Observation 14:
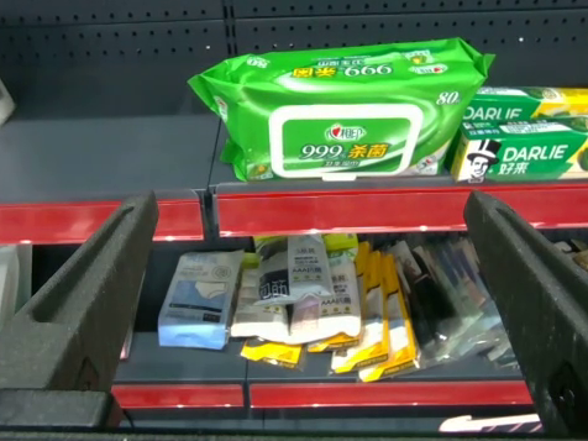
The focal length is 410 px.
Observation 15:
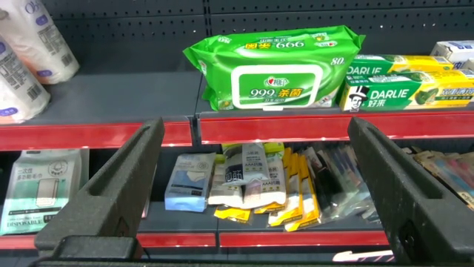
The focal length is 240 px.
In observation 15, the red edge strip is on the right.
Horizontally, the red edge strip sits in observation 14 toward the left.
